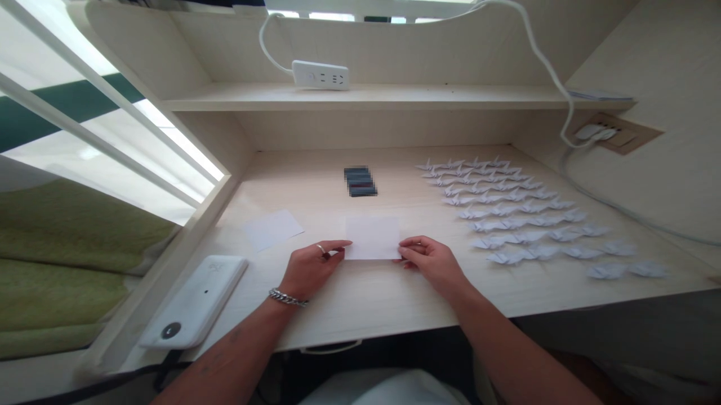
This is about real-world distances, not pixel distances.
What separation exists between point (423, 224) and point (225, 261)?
1.268 ft

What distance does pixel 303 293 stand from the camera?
247 mm

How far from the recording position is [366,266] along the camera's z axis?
12.04 inches

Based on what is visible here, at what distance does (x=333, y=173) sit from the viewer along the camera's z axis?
1.815ft

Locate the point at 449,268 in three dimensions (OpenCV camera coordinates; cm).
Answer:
(11.8, 12.6, 25.6)

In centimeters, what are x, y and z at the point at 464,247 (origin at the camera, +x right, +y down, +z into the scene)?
(19.6, 11.9, 36.1)

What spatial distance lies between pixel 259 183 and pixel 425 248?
473 mm

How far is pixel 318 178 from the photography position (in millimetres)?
519

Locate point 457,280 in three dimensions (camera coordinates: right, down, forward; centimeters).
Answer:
(12.5, 14.4, 24.9)

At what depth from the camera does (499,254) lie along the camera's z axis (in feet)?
1.12

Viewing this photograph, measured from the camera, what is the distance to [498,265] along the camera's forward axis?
33.4 cm

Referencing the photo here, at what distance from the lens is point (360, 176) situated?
1.671 feet

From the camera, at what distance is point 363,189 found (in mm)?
477

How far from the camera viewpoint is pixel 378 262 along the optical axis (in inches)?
12.24
